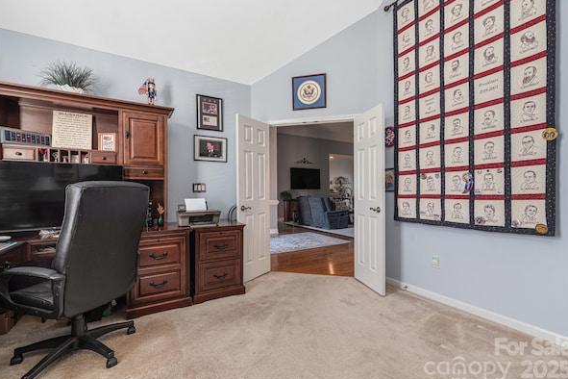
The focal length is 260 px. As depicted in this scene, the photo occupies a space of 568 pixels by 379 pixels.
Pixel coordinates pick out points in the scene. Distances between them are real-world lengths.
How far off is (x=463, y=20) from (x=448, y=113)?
824 millimetres

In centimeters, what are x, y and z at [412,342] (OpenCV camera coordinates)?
(93, 111, 189)

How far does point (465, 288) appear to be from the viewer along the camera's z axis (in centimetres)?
239

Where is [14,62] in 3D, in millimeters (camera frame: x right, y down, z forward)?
(-2609, -1234, 2560)

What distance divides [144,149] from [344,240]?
417 centimetres

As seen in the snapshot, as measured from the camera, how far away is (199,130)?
135 inches

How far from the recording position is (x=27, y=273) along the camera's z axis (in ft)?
4.77

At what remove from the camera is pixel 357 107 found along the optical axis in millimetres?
3333

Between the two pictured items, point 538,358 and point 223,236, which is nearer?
point 538,358

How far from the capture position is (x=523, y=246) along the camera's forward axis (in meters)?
2.05

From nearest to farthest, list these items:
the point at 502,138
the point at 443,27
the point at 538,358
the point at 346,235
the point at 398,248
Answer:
the point at 538,358
the point at 502,138
the point at 443,27
the point at 398,248
the point at 346,235

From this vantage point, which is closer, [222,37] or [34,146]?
[34,146]

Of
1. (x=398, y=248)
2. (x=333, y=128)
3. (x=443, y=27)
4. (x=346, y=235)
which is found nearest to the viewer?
(x=443, y=27)

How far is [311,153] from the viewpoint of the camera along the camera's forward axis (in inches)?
358

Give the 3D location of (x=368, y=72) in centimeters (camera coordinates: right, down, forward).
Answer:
(105, -145, 325)

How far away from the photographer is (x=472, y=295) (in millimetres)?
2341

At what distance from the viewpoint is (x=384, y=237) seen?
2.83 m

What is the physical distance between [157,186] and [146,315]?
1326 millimetres

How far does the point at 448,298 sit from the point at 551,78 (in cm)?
199

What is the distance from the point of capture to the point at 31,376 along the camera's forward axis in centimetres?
145

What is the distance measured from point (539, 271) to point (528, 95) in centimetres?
134

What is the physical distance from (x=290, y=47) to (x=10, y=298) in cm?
357

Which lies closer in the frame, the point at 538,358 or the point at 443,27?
the point at 538,358
